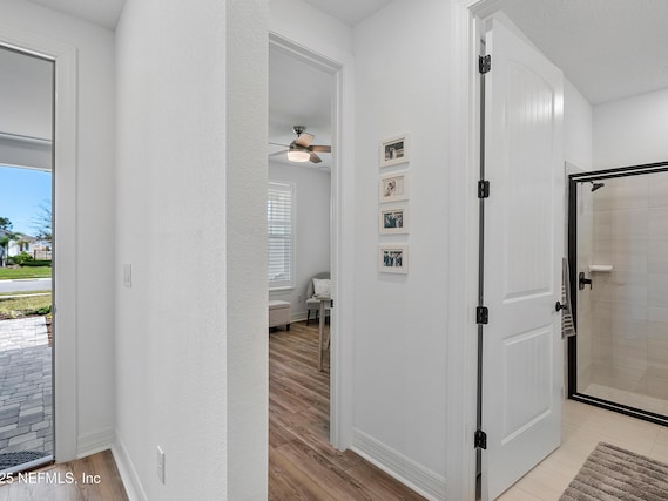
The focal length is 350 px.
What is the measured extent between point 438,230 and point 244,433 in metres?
1.29

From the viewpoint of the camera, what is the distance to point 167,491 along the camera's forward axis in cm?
131

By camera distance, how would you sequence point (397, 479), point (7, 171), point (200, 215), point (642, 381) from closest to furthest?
1. point (200, 215)
2. point (397, 479)
3. point (7, 171)
4. point (642, 381)

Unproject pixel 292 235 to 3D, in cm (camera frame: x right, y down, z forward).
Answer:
(-72, -27, 627)

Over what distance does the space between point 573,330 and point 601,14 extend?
212 centimetres

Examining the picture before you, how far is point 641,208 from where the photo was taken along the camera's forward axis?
9.10ft

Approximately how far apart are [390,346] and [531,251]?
0.95m

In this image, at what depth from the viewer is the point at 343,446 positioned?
220cm

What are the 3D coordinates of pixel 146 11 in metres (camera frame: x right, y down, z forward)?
(-0.84, -1.08, 1.60)

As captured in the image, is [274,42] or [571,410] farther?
[571,410]

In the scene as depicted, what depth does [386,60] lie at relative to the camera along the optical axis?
6.65 ft

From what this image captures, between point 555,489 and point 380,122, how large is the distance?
2.22 meters

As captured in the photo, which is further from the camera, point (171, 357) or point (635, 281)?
point (635, 281)

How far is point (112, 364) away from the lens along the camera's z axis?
7.57ft

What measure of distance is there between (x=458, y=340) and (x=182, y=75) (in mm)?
1571

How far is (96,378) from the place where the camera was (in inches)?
88.8

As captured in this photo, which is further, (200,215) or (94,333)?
(94,333)

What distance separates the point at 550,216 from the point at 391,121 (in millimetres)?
1096

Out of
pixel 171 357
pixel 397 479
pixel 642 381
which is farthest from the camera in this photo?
pixel 642 381

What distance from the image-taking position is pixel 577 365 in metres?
2.97

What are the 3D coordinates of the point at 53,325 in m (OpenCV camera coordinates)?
(-1.68, 0.45, 2.16)

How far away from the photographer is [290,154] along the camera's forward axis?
4158mm

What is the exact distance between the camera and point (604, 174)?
2855mm
